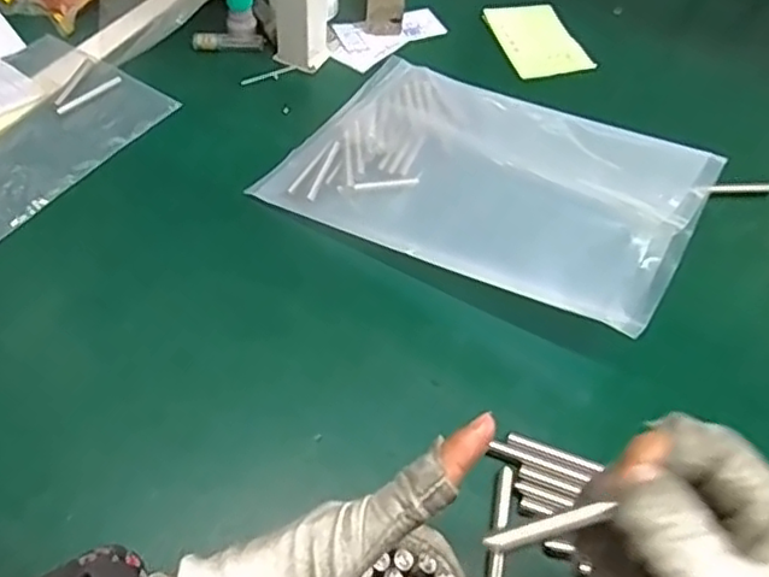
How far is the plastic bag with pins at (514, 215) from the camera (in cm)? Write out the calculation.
Edges: (307, 136), (676, 270)
Actual span ≈ 26.1 cm
Span in pixels = √((676 - 307)² + (270 - 136)²) = 393 px
Focal length ≈ 720 px
Depth = focal length · actual span / span in pixels = 720 · 26.1 / 393 = 47.8 cm
